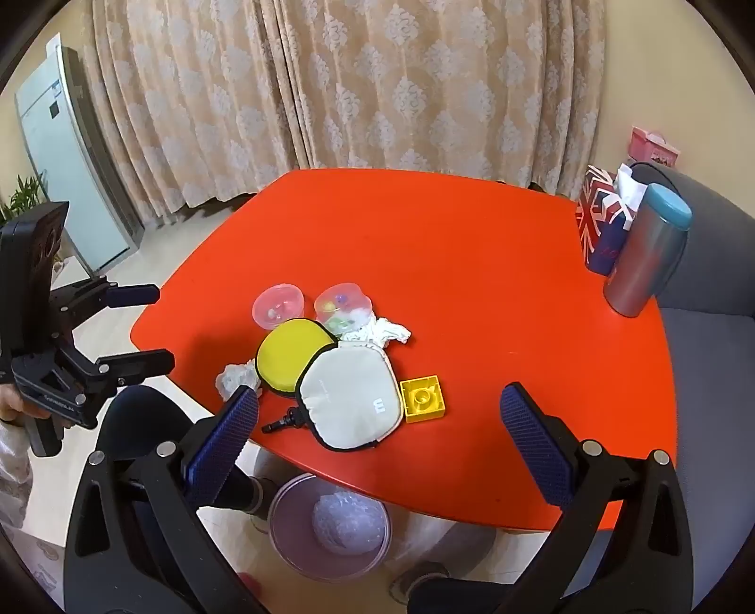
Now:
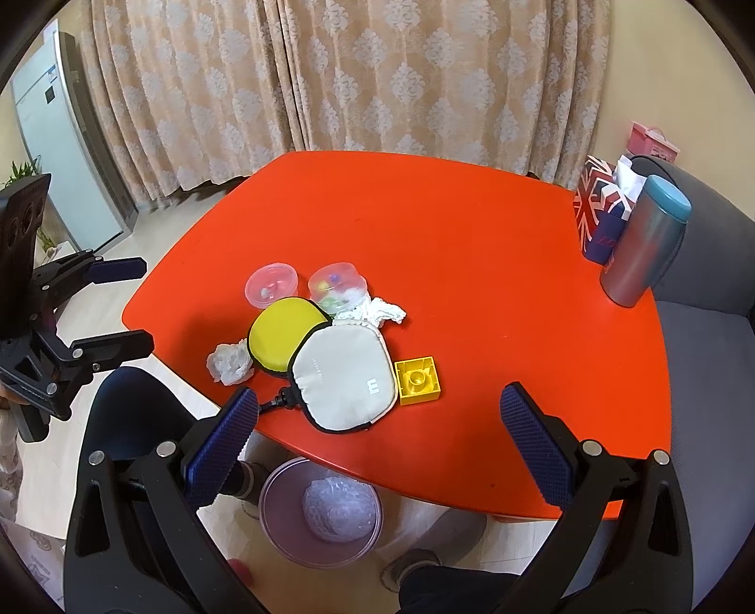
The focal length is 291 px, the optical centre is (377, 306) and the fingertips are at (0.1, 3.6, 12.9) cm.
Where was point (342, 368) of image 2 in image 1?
[348, 388]
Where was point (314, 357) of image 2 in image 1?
[321, 378]
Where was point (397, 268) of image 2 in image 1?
[402, 287]
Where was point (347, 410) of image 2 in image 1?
[354, 428]
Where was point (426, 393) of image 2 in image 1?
[431, 411]
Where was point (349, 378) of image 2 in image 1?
[356, 398]
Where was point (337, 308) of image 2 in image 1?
[343, 328]
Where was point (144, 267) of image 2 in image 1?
[157, 293]
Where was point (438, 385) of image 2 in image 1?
[443, 403]
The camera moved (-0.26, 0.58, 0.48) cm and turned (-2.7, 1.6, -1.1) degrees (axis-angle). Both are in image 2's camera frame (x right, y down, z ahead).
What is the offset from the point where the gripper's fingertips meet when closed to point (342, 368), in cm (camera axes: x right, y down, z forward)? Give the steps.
Same point in image 1: (348, 388)
Lens distortion: small
Without the rotation = (348, 388) rotated by (2.7, -1.6, 1.1) degrees = (339, 373)
Disparity in y = 373 - 368 = 5 px, too small to triangulate
Estimated depth: about 21.6 cm
Right of the camera = (x - centre x) * depth / focal length = (342 - 377) * 21.6 / 291 = -2.6 cm
Down from the camera = (y - centre y) * depth / focal length = (368 - 306) * 21.6 / 291 = 4.6 cm
From the fingertips = (right, down, depth) - fingertips = (-2.6, 4.6, 21.6) - (0.1, 3.6, 12.9) = (-2.7, 1.0, 8.7) cm
Between the fingers? no
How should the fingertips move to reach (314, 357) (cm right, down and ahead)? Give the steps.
Same point in image 1: (321, 378)
Lens distortion: small
Without the rotation = (321, 378) rotated by (2.7, -1.6, 1.1) degrees = (312, 363)
Disparity in y = 363 - 357 = 6 px, too small to triangulate
Estimated depth: about 21.3 cm
Right of the camera: about -4.8 cm
Down from the camera: about 3.9 cm
From the fingertips = (right, down, depth) - fingertips = (-4.8, 3.9, 21.3) - (0.1, 3.6, 12.9) = (-4.9, 0.3, 8.4) cm
Between the fingers? no
